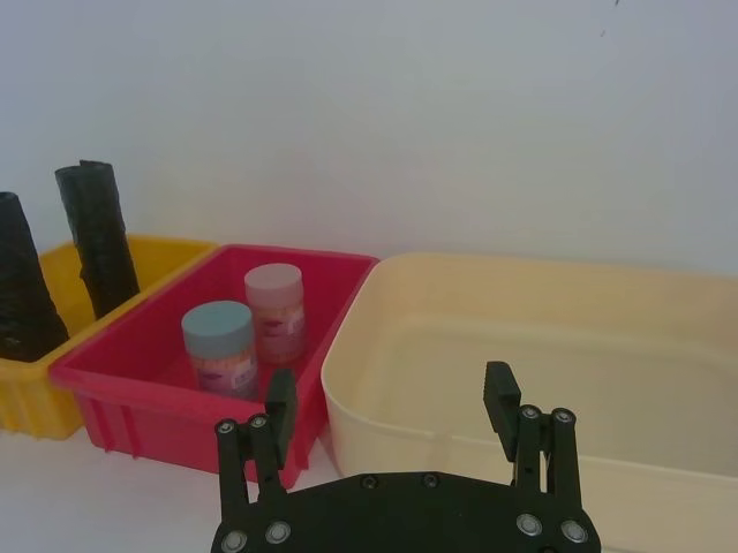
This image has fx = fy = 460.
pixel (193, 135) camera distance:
0.535 m
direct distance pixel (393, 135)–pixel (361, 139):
0.036 m
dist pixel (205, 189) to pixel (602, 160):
0.448 m
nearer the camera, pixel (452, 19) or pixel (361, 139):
pixel (452, 19)
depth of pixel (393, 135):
0.481 m
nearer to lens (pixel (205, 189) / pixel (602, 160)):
pixel (602, 160)
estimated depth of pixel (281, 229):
0.560 m
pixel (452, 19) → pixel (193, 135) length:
0.316 m
